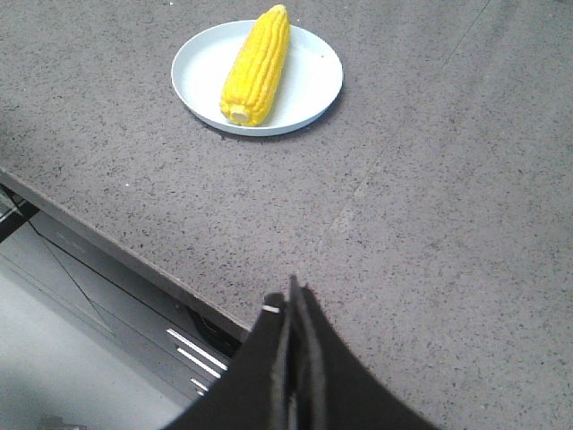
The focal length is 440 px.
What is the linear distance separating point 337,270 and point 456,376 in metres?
0.114

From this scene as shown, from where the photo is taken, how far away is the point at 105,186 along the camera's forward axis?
0.399 meters

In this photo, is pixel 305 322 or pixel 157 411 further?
pixel 157 411

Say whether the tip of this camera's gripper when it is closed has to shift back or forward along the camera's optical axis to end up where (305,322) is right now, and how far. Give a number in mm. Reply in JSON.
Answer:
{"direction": "back", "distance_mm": 23}

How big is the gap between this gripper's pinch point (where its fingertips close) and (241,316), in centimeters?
22.5

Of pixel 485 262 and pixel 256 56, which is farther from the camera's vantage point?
pixel 256 56

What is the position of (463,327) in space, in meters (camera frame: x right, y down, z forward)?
(0.136, 0.093, 0.336)

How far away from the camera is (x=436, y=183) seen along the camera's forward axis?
0.420m

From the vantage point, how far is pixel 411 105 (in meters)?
0.485

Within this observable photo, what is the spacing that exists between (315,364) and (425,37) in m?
0.569

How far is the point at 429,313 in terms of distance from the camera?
0.341 meters

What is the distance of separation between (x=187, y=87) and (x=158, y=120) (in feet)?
0.170

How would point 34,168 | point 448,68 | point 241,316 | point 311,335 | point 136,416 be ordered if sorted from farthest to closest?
point 136,416, point 448,68, point 34,168, point 241,316, point 311,335

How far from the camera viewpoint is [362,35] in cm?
56.0

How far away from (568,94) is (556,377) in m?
0.339

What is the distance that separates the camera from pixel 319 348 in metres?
0.084

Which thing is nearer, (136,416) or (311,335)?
(311,335)

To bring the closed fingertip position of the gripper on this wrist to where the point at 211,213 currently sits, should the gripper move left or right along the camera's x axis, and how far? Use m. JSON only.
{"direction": "left", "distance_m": 0.066}

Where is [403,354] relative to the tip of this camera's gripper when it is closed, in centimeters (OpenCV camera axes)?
(8.4, 7.7, 20.6)

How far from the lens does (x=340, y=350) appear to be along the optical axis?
8.3 centimetres

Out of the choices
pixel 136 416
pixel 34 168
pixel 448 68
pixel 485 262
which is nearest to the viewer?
pixel 485 262

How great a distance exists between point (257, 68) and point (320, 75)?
9.4cm

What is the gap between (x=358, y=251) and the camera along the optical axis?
14.63 inches

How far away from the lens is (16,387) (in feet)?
3.509

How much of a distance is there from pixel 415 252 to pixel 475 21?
15.15 inches

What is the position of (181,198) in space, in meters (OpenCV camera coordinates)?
(-0.092, -0.006, 0.396)

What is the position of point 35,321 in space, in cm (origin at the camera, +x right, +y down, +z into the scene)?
(-65.3, 30.6, 117.0)
